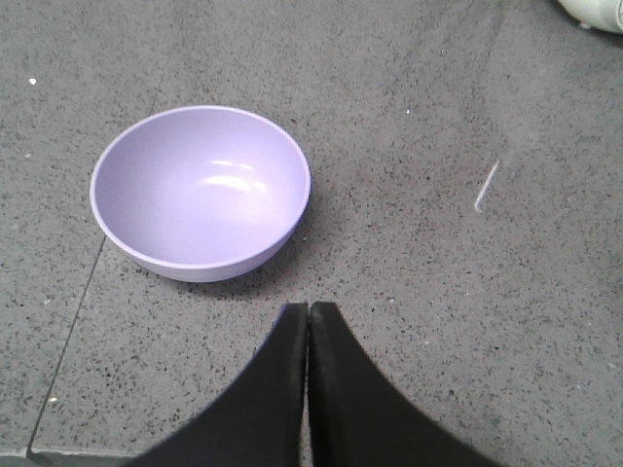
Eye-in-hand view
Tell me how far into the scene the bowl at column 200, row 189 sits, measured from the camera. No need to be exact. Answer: Around 35 cm.
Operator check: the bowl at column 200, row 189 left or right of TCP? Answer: Left, no doubt.
